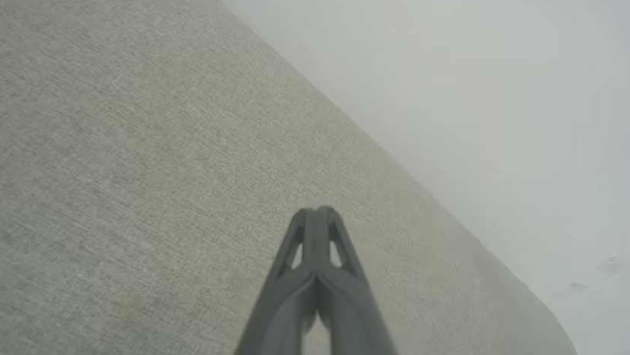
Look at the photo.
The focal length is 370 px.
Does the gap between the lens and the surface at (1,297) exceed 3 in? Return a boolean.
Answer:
True
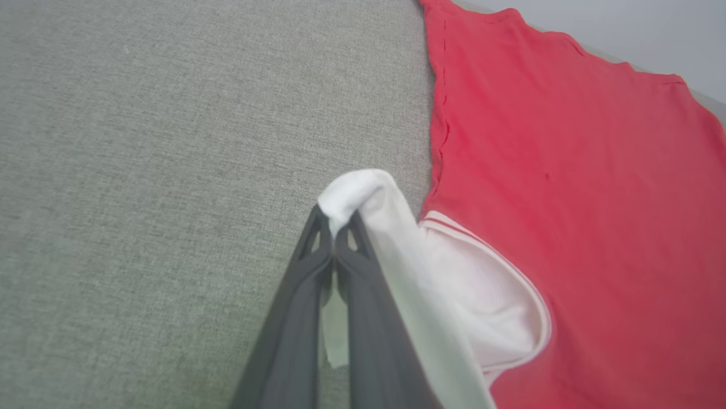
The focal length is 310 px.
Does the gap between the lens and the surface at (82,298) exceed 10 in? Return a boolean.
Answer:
False
